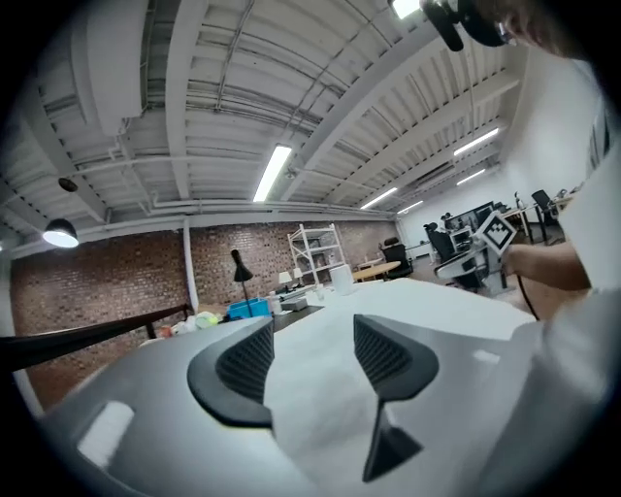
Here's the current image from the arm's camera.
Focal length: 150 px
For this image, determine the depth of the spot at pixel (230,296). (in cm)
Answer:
approx. 238.8 cm
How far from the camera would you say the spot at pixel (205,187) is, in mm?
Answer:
approx. 2267 mm
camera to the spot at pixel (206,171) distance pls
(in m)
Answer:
approx. 1.944 m
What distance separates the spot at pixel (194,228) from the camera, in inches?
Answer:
approx. 92.5 in
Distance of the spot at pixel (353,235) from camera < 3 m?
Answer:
no
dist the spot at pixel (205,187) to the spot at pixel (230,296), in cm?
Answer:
approx. 208.5 cm
